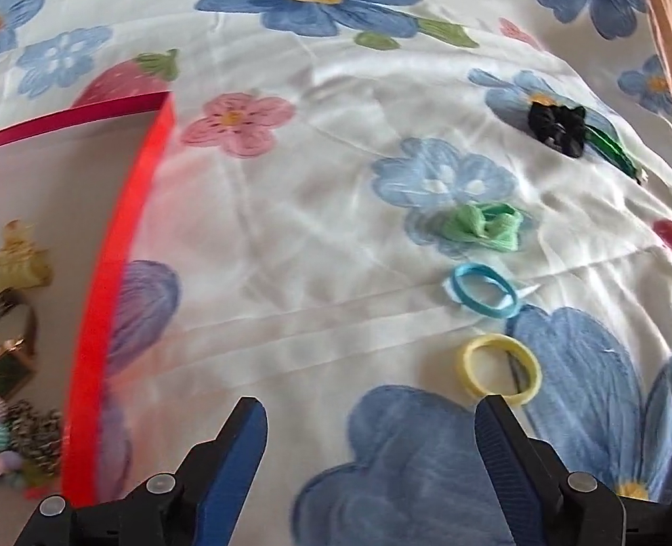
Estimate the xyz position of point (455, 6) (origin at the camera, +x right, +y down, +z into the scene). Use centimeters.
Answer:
(16.0, -38.8, 47.3)

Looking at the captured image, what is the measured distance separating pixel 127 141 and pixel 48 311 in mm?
137

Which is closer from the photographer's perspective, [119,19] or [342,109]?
[342,109]

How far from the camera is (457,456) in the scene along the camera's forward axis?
5.70 inches

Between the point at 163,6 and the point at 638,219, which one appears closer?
the point at 638,219

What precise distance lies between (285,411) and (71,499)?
0.10 m

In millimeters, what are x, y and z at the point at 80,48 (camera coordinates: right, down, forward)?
(-279, -243, 321)

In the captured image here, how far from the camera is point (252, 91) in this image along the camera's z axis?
29.7cm

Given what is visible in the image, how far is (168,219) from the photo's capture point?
219 millimetres

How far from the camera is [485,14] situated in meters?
0.49

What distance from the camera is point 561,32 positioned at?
529 mm

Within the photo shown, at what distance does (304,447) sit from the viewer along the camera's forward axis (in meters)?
0.15

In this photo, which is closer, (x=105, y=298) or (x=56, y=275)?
(x=105, y=298)

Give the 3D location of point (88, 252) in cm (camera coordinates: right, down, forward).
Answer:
(-14.2, -1.4, 20.1)

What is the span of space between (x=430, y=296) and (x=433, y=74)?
0.26 m

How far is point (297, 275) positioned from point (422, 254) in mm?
70

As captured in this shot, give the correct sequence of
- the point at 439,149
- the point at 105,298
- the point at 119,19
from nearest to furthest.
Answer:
the point at 105,298 < the point at 439,149 < the point at 119,19

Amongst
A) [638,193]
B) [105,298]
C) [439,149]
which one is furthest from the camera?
[638,193]

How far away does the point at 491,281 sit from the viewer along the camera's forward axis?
0.21 m

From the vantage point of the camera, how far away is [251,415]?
10.4cm

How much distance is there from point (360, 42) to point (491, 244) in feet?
0.89

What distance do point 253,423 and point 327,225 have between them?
14.0cm

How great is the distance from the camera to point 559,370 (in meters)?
0.18
